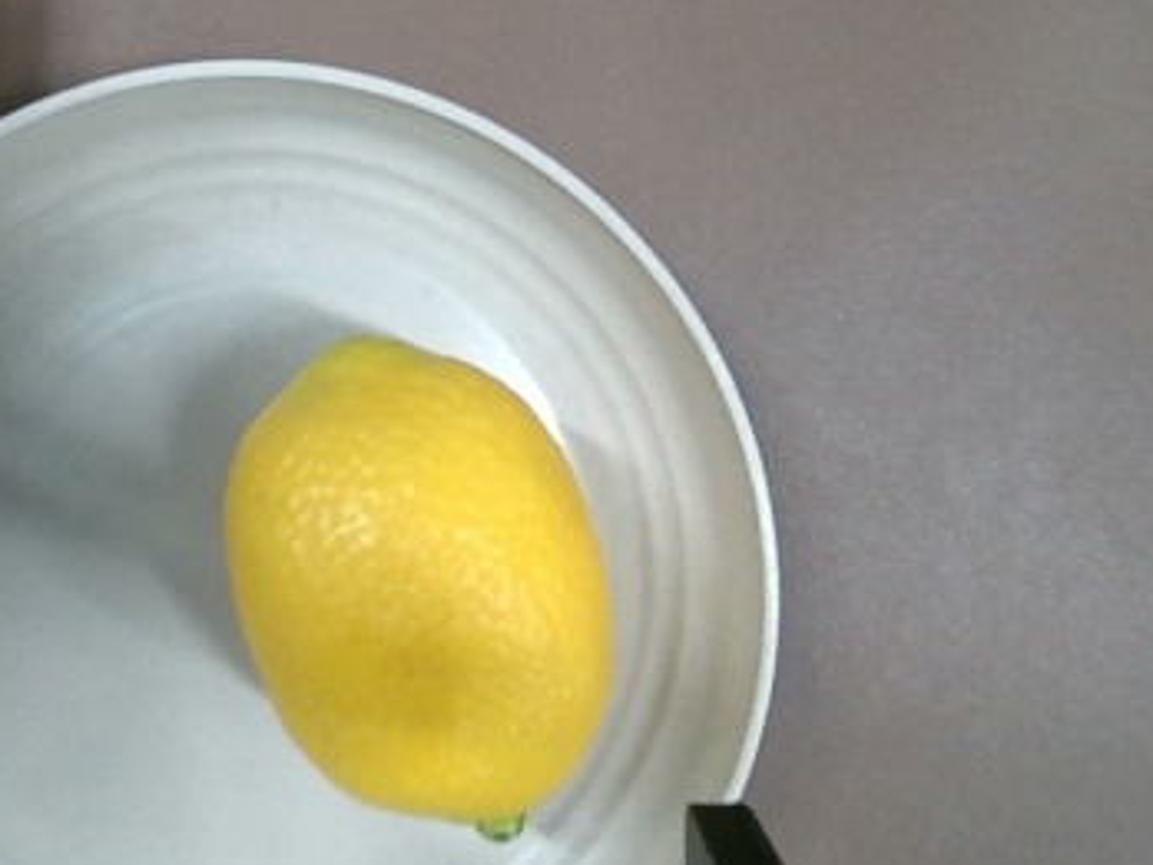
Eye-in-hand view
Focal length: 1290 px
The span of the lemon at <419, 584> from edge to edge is 6 cm.
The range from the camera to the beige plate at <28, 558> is 26 cm.
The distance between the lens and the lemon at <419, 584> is 20 cm.
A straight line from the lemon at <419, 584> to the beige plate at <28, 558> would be 10 cm long.
